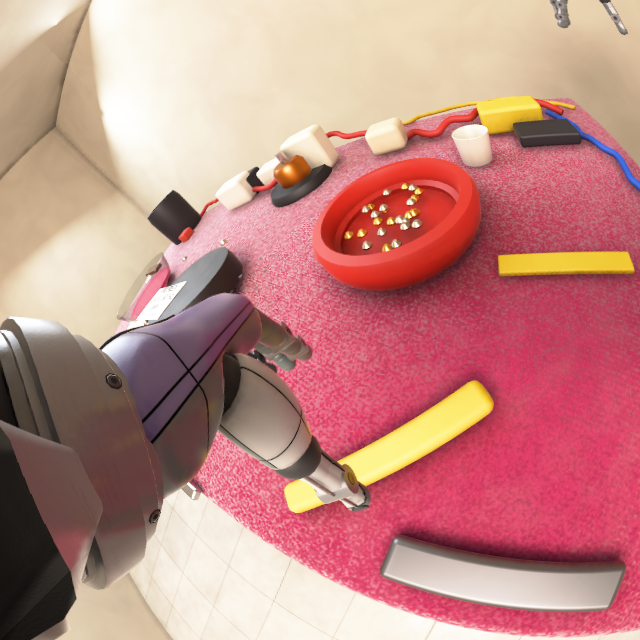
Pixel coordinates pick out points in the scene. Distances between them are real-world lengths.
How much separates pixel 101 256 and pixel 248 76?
2.021 m

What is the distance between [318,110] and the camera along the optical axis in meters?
1.088

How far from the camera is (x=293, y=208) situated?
0.683 metres

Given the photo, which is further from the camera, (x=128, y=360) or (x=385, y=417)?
(x=385, y=417)

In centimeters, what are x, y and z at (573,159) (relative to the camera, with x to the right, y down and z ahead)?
(43.0, -27.3, 27.9)

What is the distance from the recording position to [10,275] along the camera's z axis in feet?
4.142

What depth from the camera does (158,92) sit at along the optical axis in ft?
3.579

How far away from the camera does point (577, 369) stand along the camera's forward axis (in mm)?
179

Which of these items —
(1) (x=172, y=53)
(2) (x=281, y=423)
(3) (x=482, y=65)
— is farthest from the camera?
(1) (x=172, y=53)

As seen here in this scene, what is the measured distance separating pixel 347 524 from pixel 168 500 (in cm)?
188.0

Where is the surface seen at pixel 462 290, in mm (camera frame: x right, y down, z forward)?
(167, -35, 298)

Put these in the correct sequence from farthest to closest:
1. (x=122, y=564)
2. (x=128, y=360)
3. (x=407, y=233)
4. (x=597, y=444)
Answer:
(x=407, y=233) > (x=597, y=444) > (x=128, y=360) > (x=122, y=564)

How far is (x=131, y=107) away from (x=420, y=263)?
214.2cm

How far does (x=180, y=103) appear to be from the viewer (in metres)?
1.162

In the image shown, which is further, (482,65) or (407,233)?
(482,65)

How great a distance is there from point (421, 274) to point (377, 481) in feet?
0.770

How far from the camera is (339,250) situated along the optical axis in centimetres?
44.1

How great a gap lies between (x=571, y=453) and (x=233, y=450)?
398 mm

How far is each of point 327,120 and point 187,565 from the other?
2.532 m

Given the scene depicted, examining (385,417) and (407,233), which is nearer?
(385,417)

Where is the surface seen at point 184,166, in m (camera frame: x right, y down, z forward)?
(-0.972, -1.101, 1.640)

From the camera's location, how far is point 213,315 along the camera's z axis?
9.7 cm

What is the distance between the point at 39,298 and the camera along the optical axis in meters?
1.507
